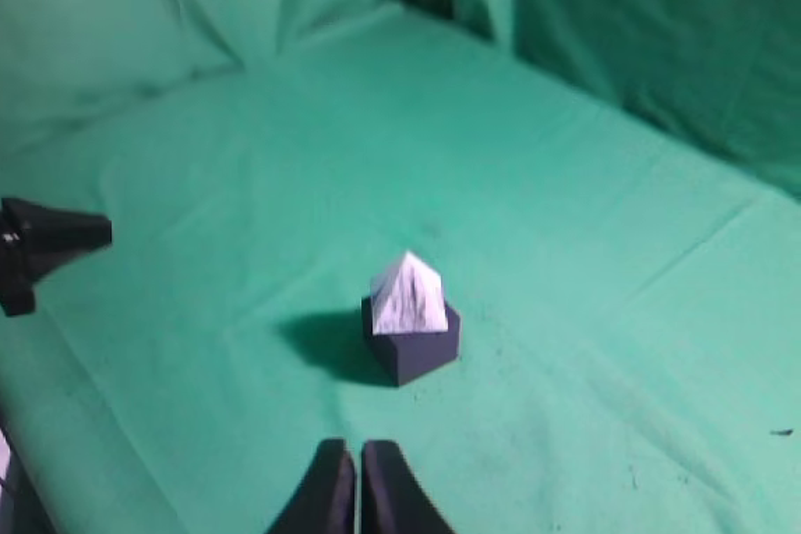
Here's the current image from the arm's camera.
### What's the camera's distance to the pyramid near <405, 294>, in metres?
It's roughly 0.537 metres from the lens.

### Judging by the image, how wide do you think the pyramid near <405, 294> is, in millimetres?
It's about 56 millimetres across.

